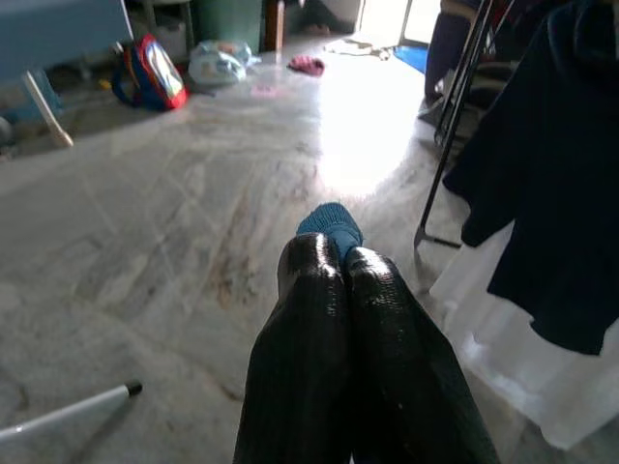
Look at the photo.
pixel (583, 366) range from camera (mm)	629
direct distance pixel (583, 366)–pixel (249, 391) (mm)	749
pixel (356, 241) camera distance (mm)	100
pixel (551, 408) depth from viewpoint (mm)	698
